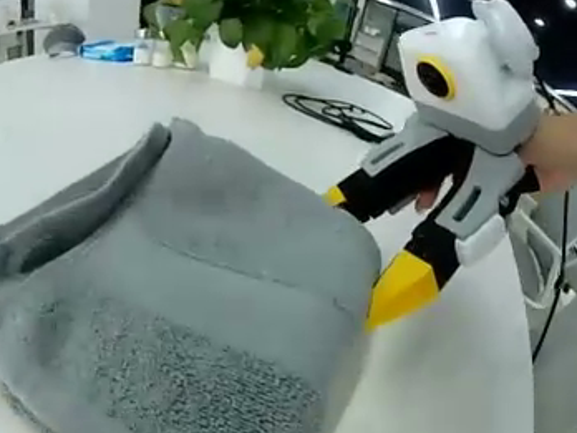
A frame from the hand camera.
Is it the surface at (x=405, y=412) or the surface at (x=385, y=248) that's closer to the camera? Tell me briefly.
Closer: the surface at (x=405, y=412)
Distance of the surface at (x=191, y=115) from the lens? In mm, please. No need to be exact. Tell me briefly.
About 453 mm from the camera.
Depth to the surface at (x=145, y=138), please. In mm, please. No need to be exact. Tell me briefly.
Around 188 mm.
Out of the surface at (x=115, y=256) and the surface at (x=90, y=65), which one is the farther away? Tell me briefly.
The surface at (x=90, y=65) is further.
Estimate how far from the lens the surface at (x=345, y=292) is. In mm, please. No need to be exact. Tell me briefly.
Depth: 161 mm.
